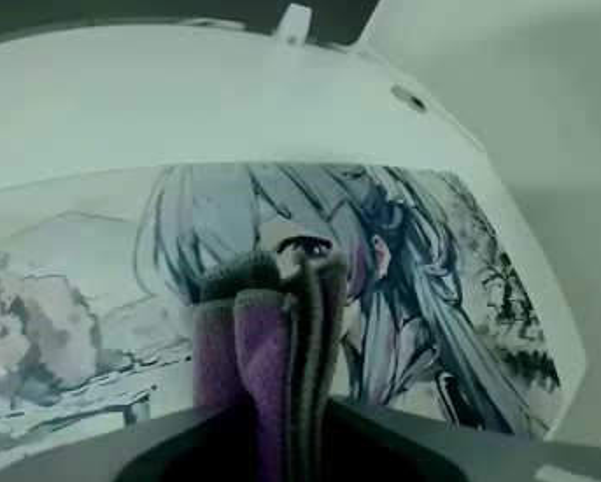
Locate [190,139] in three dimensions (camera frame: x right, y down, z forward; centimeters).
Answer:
(-7.9, -7.6, 18.0)

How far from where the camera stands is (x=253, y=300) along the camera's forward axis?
0.310ft

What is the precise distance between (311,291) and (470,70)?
1.936 feet

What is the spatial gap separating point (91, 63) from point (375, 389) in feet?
1.197

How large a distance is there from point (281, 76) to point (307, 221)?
0.204 meters

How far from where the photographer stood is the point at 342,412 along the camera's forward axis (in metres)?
0.074

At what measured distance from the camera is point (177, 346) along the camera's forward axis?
109 millimetres

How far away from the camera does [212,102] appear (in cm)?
21.3

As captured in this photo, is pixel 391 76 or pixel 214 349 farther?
pixel 391 76

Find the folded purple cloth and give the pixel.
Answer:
[251,384]

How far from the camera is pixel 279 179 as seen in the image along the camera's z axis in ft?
0.618

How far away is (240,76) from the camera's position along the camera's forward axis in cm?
25.2

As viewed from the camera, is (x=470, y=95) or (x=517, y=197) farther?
(x=470, y=95)

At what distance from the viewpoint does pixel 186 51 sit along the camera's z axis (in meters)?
0.251

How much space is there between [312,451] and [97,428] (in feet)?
0.299

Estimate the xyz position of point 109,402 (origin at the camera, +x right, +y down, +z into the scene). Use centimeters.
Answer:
(-8.2, 6.8, 8.4)

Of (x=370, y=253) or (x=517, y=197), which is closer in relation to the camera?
(x=370, y=253)

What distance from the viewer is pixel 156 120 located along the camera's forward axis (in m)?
0.180
